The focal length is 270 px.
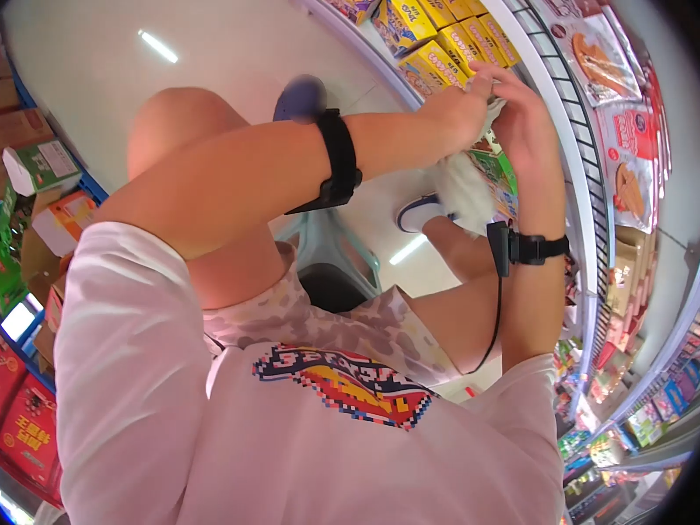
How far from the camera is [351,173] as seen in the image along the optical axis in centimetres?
19.2

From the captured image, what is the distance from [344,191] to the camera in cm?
20.8

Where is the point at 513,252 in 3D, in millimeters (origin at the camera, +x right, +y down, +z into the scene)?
(212, -12, 300)

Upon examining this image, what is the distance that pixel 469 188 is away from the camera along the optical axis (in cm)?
27.7

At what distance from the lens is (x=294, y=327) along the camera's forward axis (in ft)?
1.281

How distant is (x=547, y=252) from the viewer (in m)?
0.257

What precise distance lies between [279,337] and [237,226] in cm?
23.3

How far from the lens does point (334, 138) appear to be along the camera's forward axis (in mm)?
172

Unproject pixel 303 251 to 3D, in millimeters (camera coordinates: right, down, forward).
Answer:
(-103, -24, 592)

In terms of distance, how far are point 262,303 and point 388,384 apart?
18.5 centimetres

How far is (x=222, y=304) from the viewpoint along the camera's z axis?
10.50 inches

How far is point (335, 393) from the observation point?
23.0 cm

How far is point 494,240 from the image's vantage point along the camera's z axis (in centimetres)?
31.2

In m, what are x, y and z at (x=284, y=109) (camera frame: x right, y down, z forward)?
(-0.163, -0.398, 0.603)

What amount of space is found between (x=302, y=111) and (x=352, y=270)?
1.414ft

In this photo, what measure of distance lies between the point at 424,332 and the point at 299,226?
424 millimetres
